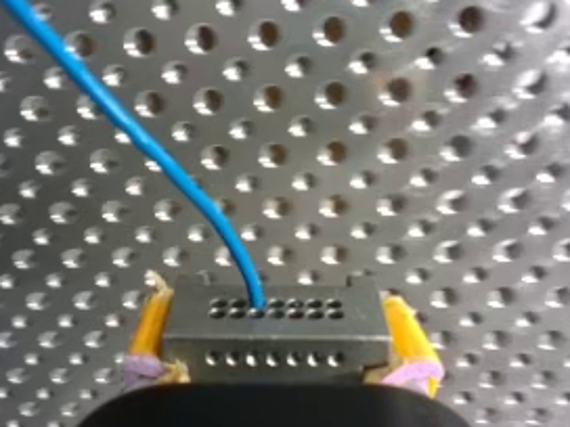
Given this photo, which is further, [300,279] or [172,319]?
[300,279]

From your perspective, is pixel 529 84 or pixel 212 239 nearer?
pixel 529 84

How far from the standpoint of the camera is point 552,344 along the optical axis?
0.805ft

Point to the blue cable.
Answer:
(116, 111)

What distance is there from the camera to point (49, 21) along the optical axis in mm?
200

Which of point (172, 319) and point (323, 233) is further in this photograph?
point (323, 233)

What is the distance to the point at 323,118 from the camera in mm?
208

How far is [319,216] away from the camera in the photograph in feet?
0.739

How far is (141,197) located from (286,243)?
5.5 centimetres

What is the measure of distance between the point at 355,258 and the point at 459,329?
0.168 ft

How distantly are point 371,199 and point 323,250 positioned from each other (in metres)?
0.027

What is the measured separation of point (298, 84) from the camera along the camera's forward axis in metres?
0.203

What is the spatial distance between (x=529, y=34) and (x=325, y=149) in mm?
71

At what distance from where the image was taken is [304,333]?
0.376ft

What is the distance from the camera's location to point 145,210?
23.0cm

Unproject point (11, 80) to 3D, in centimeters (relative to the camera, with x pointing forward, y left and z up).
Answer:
(21.1, 9.2, 4.5)

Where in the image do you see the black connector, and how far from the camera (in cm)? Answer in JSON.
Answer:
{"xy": [273, 335], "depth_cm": 11.4}

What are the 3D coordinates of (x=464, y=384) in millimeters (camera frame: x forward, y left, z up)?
(257, -72, -69)

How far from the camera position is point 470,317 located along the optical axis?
24.5 cm
